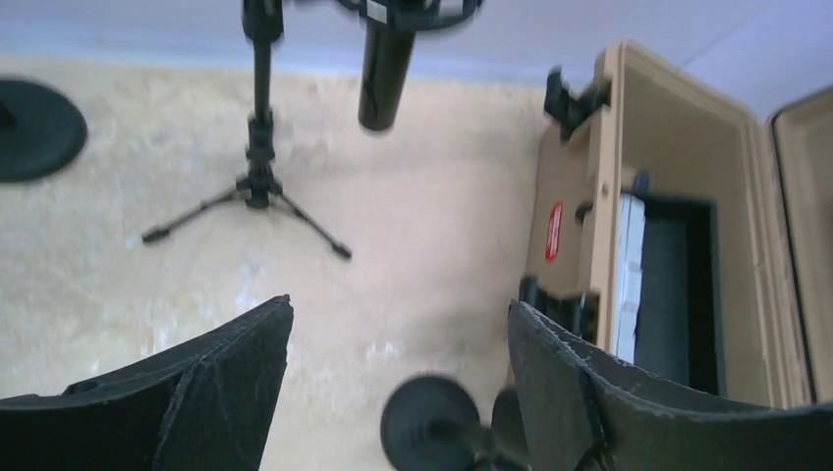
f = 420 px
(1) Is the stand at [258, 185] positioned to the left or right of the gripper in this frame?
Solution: Left
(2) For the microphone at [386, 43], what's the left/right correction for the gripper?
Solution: Left by 16 millimetres
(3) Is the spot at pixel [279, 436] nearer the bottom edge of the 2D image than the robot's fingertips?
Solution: Yes
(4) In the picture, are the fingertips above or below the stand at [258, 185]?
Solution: Below
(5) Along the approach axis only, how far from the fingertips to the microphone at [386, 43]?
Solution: 211 millimetres
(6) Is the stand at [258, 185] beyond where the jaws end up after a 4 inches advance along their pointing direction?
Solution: Yes
